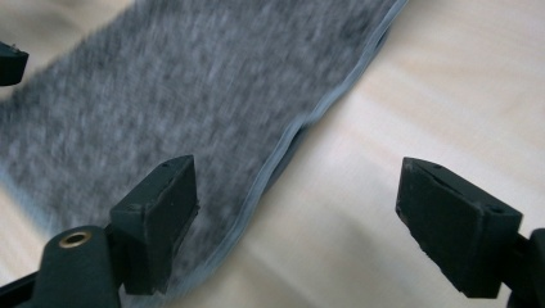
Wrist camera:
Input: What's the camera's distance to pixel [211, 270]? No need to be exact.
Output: 11 centimeters
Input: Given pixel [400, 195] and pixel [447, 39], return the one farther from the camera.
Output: pixel [447, 39]
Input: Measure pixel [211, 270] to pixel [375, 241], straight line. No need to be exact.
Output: 7 centimeters
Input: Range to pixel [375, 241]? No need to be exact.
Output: 12 centimeters
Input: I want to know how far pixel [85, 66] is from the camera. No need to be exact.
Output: 17 centimeters
